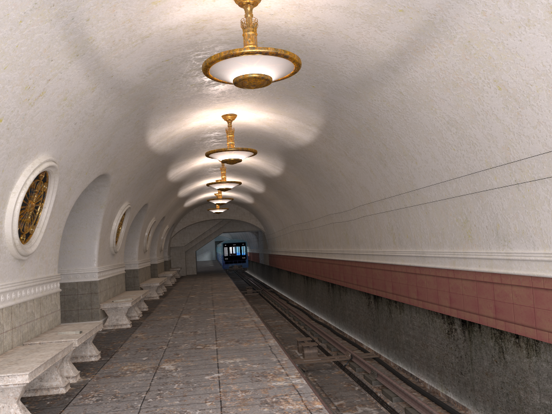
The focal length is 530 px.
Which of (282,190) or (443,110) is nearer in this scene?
(443,110)

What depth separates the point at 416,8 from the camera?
499 centimetres

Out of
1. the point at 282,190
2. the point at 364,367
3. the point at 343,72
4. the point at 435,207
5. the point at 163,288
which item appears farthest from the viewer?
the point at 163,288

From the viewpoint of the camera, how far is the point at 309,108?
29.3 feet

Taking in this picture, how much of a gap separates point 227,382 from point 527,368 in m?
3.38

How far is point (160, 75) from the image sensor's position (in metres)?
6.96

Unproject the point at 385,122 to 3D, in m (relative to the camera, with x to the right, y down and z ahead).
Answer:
(1.58, -1.22, 7.66)

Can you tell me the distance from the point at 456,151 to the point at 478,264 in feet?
4.81

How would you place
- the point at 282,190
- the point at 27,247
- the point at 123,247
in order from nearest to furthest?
1. the point at 27,247
2. the point at 123,247
3. the point at 282,190

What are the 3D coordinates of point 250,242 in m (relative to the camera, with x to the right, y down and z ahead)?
(-1.99, 2.72, 40.86)

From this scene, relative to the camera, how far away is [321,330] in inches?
534

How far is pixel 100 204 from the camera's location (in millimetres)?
10026

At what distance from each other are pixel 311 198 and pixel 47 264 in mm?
8875

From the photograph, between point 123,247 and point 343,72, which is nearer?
point 343,72

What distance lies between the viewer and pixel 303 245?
18.8 meters

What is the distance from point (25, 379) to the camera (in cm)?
445

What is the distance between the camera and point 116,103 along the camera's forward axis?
6884mm

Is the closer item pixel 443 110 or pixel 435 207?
pixel 443 110

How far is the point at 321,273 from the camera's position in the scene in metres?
16.2

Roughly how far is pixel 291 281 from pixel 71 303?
13622 millimetres

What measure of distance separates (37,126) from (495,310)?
5.60 m

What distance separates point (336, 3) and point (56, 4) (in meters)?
2.71

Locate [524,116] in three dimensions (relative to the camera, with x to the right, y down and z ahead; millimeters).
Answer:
(2373, -860, 5057)
